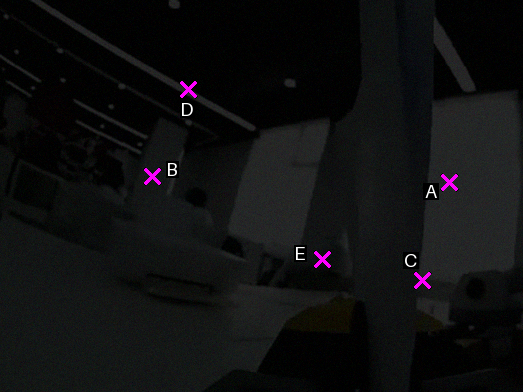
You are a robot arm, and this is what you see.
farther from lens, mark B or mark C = mark B
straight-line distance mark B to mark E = 4.2 m
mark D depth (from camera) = 4.0 m
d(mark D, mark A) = 3.5 m
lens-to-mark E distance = 2.6 m
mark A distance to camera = 2.4 m
